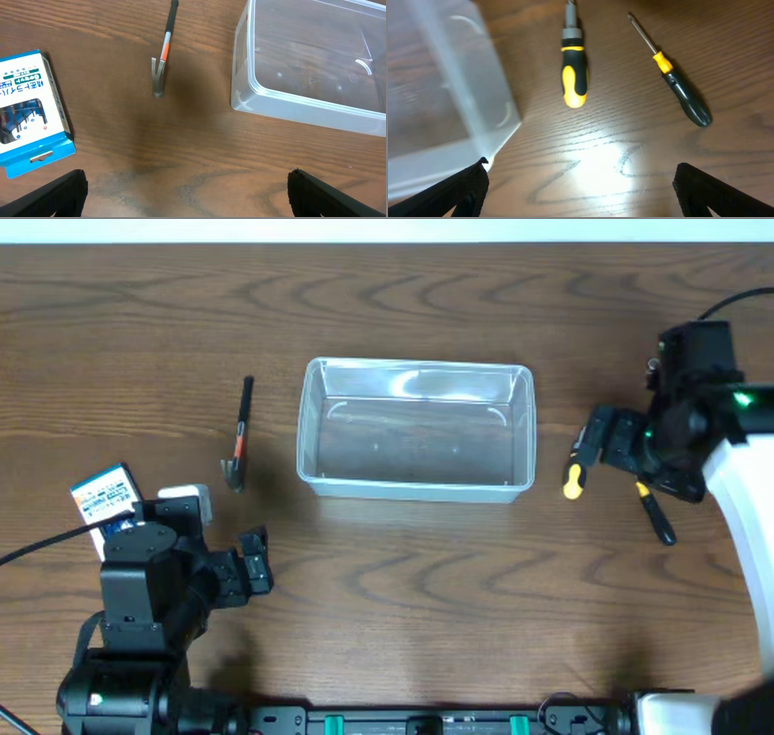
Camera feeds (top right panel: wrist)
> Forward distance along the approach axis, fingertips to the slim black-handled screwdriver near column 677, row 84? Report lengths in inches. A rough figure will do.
5
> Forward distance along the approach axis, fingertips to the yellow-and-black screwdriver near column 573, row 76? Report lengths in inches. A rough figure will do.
5
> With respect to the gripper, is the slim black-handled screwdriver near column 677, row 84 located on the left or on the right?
right
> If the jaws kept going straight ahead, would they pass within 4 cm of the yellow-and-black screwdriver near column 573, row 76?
yep
